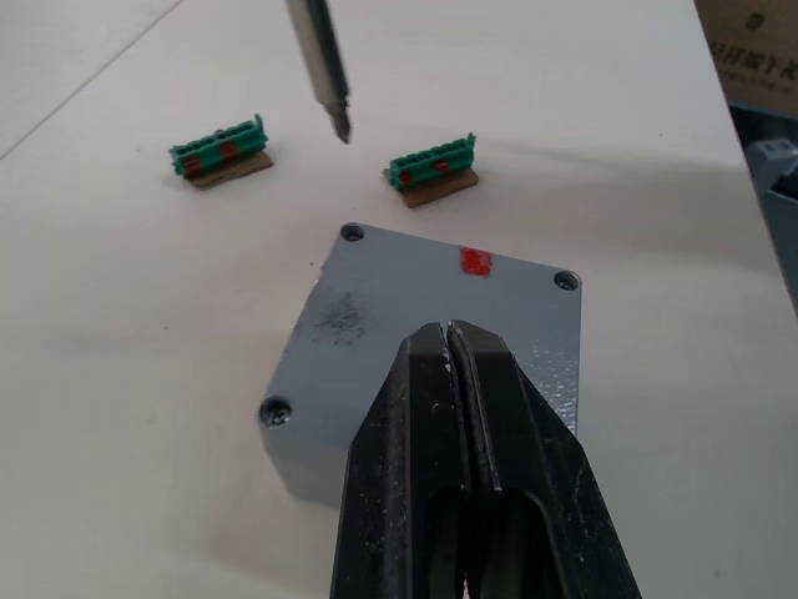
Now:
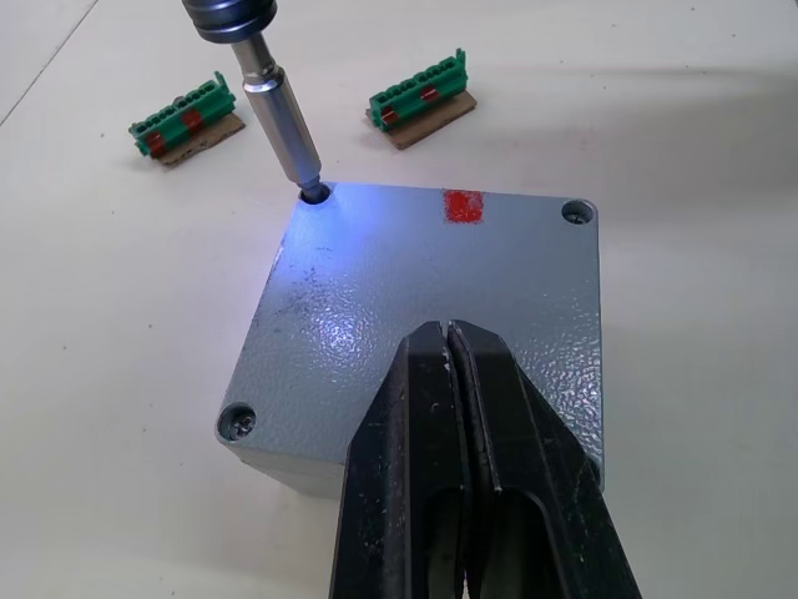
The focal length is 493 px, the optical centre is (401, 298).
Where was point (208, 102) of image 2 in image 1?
[245, 139]
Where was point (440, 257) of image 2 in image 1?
[455, 300]
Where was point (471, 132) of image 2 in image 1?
[473, 203]
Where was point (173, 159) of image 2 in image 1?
[205, 182]
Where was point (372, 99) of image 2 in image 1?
[392, 161]
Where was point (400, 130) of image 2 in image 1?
[413, 192]
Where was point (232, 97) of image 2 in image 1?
[265, 138]
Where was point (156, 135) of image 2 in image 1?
[194, 159]
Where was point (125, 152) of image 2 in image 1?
[160, 169]
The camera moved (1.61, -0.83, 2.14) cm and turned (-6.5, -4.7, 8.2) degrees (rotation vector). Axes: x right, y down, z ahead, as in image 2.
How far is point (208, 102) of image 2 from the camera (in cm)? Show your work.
Match in image 1: (245, 139)
Lens distortion: small
With the camera's turn undone = (245, 139) rotated by (6.5, 4.7, -8.2) degrees = (258, 102)
Shift in x = 258 - 208 = 50 px
Pixels from centre = 258 - 401 = -143 px
Depth = (focal length * move right - pixels from centre * move ahead) / shift = (493 * 1.61 - (-143) * 2.14) / 50 = (793.73 - (-306.02)) / 50 = 1099.75 / 50 = 22.0 cm
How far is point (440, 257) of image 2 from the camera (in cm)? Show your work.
Match in image 1: (455, 300)
Lens distortion: small
With the camera's turn undone = (455, 300) rotated by (6.5, 4.7, -8.2) degrees = (492, 233)
Shift in x = 492 - 440 = 52 px
Pixels from centre = 492 - 401 = 91 px
Depth = (focal length * move right - pixels from centre * move ahead) / shift = (493 * 1.61 - 91 * 2.14) / 52 = (793.73 - 194.74) / 52 = 598.99 / 52 = 11.5 cm
